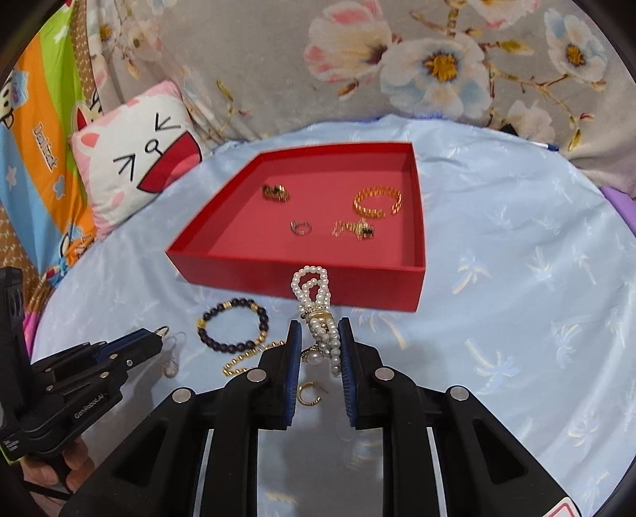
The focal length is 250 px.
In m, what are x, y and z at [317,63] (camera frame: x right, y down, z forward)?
(-0.005, -0.405, 0.364)

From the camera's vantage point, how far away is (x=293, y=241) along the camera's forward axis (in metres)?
0.267

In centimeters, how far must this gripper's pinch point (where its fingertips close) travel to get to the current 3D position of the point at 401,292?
7.1

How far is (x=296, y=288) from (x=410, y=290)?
0.256 feet

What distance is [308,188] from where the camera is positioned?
13.44 inches

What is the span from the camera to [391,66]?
13.09 inches

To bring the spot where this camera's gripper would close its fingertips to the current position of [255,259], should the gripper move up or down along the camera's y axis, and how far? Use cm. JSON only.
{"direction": "up", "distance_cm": 4.3}

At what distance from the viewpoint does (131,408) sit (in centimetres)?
15.2

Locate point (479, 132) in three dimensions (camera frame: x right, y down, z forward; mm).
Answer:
(305, -257, 343)

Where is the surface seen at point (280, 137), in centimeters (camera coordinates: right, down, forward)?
(-8.9, -29.6, 50.1)

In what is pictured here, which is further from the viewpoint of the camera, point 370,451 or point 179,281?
point 179,281

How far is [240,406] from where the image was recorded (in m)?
0.061

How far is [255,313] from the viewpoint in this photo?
0.686 ft

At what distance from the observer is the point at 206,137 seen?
59.0cm

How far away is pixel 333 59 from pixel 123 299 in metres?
0.545

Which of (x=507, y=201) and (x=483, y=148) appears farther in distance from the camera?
(x=483, y=148)

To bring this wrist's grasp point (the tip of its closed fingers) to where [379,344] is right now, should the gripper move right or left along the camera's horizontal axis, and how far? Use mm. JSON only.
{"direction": "right", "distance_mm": 42}

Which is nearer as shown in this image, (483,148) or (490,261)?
(490,261)

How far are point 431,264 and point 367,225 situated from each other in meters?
0.083

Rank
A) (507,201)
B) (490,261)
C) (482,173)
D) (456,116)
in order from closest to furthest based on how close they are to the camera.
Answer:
1. (490,261)
2. (507,201)
3. (482,173)
4. (456,116)

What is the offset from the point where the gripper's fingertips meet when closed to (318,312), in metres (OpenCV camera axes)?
(-0.001, -0.012, 0.004)

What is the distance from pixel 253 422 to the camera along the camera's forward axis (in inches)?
2.39

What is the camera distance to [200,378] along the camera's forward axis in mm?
172

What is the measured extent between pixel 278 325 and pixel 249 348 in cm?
3.1

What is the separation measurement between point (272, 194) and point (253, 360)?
0.235 m

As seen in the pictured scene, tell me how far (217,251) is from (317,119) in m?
0.396

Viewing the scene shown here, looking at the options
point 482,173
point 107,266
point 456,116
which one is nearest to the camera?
point 482,173
